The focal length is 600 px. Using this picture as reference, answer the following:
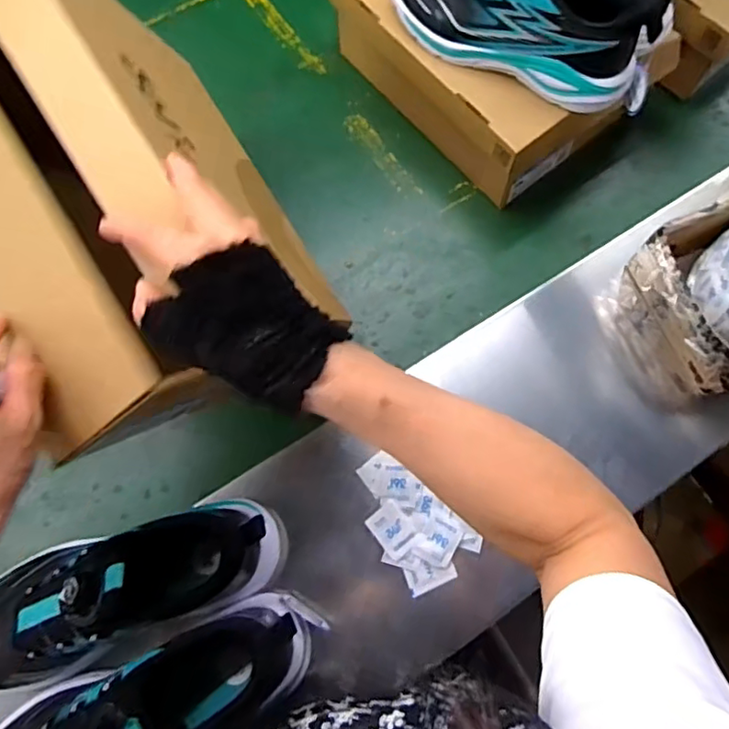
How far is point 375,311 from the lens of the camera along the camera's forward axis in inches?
26.33

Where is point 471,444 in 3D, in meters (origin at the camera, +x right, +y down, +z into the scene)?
(0.058, 0.042, 0.321)

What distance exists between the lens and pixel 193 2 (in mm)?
787

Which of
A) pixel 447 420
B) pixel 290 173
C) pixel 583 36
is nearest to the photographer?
pixel 447 420

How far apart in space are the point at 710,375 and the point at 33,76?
596 millimetres

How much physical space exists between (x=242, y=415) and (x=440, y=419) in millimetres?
335

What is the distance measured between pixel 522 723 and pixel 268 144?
644 mm

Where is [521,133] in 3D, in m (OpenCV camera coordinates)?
(0.162, -0.237, 0.587)

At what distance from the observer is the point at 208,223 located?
1.013 feet

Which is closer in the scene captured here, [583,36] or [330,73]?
[583,36]

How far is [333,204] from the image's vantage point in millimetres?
697

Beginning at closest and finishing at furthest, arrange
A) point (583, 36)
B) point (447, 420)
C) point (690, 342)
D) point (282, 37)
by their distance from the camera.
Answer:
point (447, 420), point (583, 36), point (690, 342), point (282, 37)

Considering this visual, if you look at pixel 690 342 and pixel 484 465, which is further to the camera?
pixel 690 342

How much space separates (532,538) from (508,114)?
0.45 metres

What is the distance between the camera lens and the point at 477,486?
1.057 feet

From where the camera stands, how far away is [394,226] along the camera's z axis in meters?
0.69

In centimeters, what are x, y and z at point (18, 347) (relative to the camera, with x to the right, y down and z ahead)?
(-22.1, -1.2, 40.1)

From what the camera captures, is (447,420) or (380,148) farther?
(380,148)

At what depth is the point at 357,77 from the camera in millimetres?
759

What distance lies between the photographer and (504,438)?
32.9 cm

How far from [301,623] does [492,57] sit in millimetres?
561

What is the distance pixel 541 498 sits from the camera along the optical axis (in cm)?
31.6

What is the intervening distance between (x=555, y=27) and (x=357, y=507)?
19.11 inches
